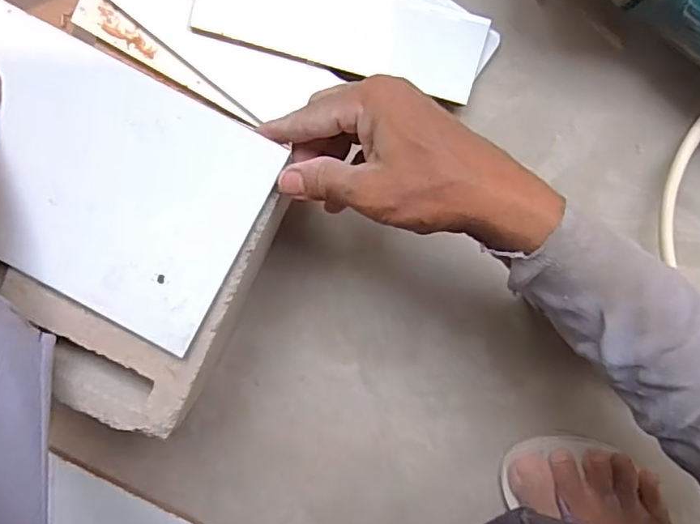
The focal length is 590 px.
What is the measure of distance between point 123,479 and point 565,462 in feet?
1.132

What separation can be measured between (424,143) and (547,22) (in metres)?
0.188

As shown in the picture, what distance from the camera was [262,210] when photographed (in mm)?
335

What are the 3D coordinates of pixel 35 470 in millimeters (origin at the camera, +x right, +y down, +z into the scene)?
(-160, 104, 309)

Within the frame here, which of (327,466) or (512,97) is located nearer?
(512,97)

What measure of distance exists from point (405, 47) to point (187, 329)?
23.4 centimetres

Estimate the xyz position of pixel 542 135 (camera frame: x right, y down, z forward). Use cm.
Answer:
(13.6, -9.1, 41.4)

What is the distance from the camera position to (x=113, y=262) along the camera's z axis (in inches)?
13.54

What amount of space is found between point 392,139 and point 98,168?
174mm

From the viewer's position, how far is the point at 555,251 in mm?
274

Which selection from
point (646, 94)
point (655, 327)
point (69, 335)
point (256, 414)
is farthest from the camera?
point (256, 414)

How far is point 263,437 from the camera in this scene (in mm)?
483

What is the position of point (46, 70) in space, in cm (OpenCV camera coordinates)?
(-17.1, -10.8, 32.0)

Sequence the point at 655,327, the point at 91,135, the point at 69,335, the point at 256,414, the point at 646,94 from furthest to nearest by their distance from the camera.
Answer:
the point at 256,414, the point at 646,94, the point at 69,335, the point at 91,135, the point at 655,327

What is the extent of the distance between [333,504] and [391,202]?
0.307 meters

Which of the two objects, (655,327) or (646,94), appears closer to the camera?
(655,327)

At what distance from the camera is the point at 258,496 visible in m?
0.497

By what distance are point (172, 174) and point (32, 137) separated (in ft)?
0.279

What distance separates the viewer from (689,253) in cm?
43.0

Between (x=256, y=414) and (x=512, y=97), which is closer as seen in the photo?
(x=512, y=97)

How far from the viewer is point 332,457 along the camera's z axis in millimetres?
483

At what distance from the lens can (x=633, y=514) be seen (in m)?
0.448

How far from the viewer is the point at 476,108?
16.29 inches
